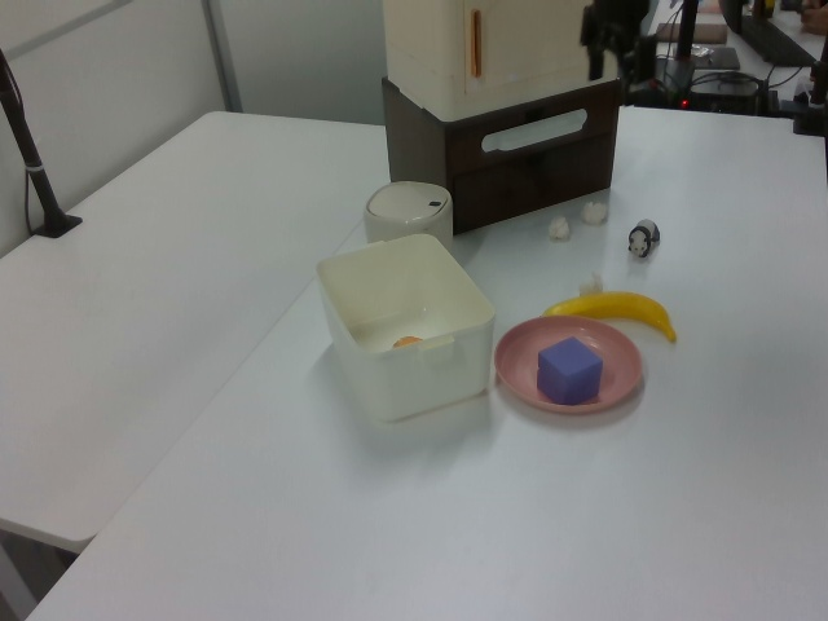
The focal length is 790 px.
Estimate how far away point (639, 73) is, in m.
1.05
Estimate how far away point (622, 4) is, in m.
1.02
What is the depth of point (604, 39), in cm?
109.7
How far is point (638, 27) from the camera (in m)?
1.04
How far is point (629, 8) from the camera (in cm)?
102.2
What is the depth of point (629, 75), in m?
1.07
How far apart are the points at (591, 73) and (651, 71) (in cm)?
12.6
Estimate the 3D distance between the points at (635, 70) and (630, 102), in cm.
5.6
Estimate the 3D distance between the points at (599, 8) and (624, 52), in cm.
7.0
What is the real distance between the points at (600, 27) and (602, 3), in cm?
5.3
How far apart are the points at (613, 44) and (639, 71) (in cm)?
5.6
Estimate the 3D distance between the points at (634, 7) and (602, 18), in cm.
4.3
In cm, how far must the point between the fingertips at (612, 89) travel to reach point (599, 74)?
4.4
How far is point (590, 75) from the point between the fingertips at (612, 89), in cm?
4.5
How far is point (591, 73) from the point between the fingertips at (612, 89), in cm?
4.5
